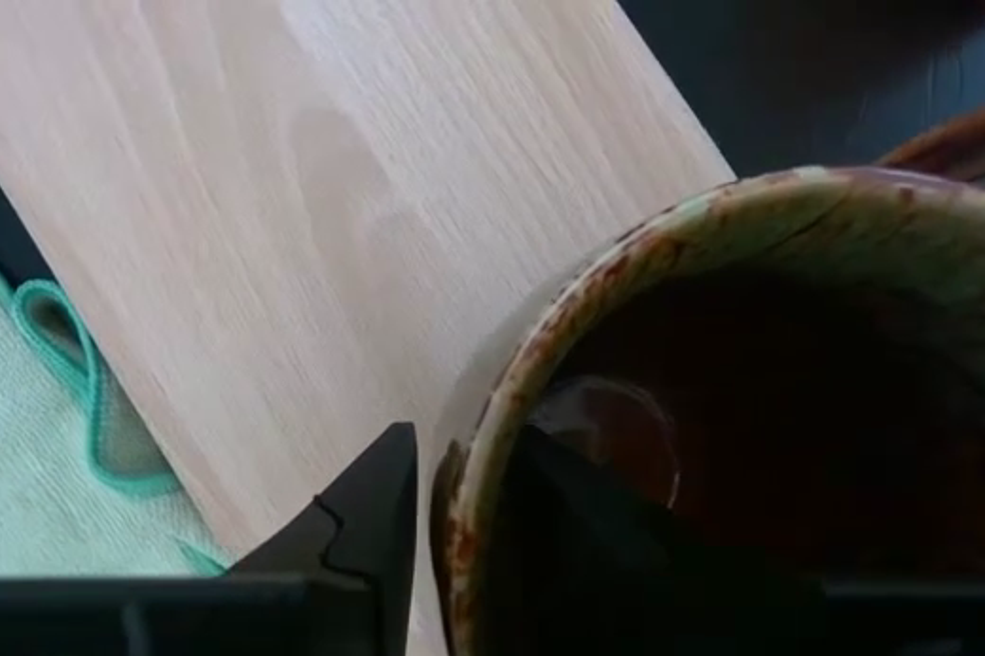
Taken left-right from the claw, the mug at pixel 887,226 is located 5.6 cm right.
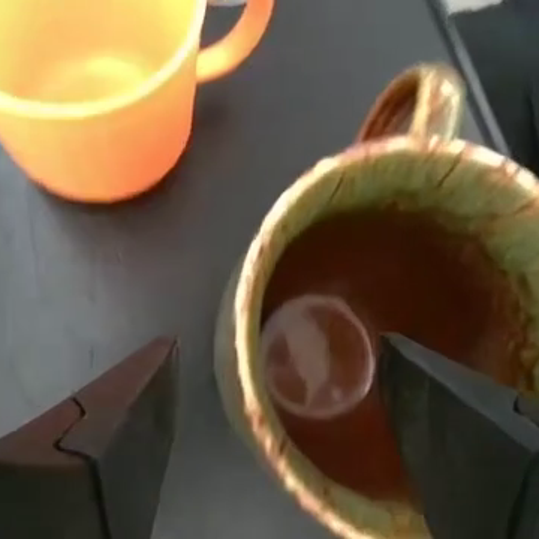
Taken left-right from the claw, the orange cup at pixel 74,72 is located 8.8 cm left.
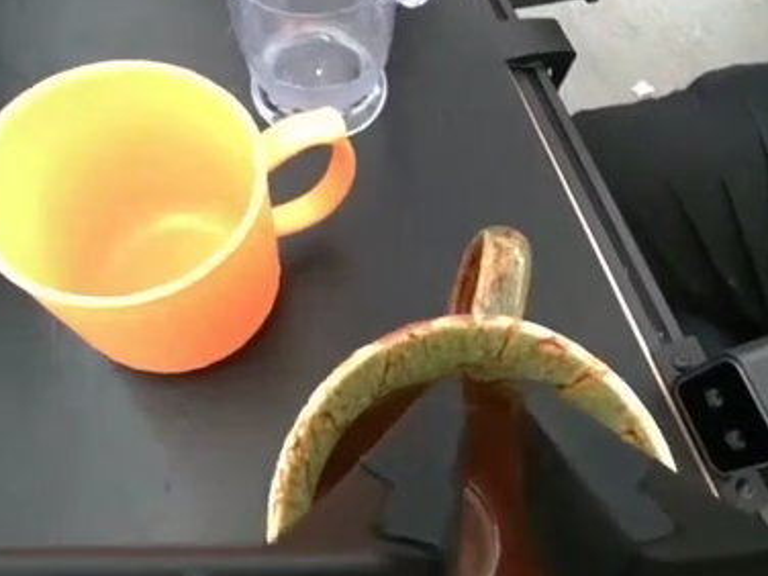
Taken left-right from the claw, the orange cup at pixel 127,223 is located 13.7 cm left.
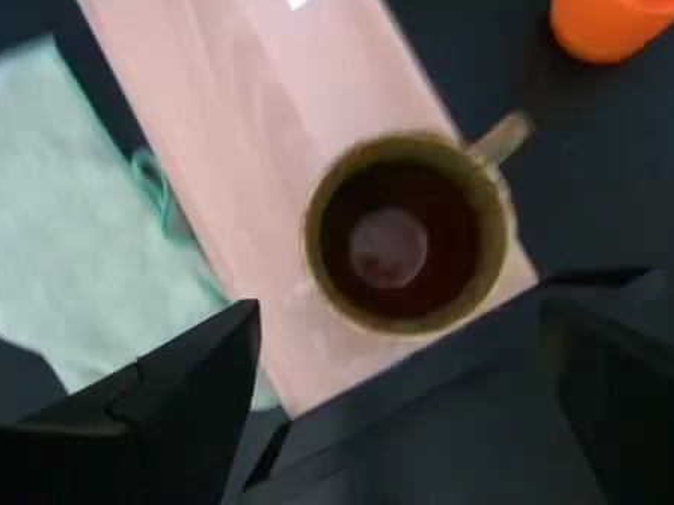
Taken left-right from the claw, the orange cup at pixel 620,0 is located 15.9 cm right.
